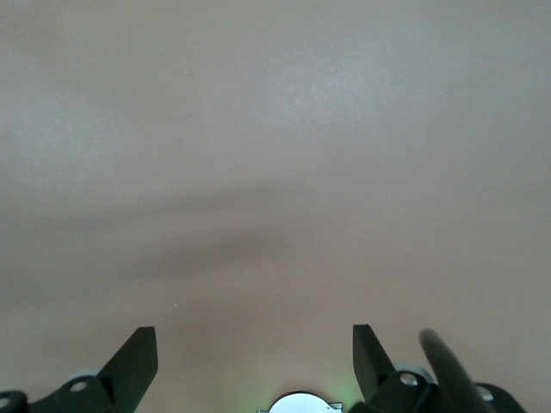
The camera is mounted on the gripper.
1. Has pixel (156, 170) got more than 37cm of space between it and the camera?
yep
2. Has pixel (330, 229) got more than 100cm of space between it and the camera?
nope
3. Has pixel (30, 317) got more than 150cm of space between it and the camera?
nope
4. Has pixel (76, 400) got more than 5cm of space between it and the camera?
yep
5. Has pixel (323, 294) got more than 30cm of space between it and the camera?
yep
6. Has pixel (226, 337) got more than 40cm of space between it and the camera?
yep
7. Distance of pixel (475, 286) from the lens in cm?
Close to 65.5cm.
